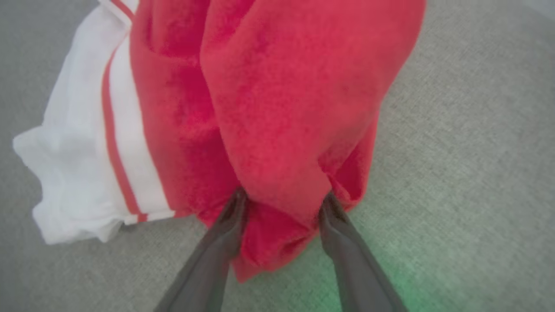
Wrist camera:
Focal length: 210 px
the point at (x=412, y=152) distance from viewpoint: 0.114m
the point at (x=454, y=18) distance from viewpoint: 0.159m
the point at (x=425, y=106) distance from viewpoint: 0.126m
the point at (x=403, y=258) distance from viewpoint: 0.094m
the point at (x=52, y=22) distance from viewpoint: 0.159m
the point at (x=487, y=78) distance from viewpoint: 0.136m
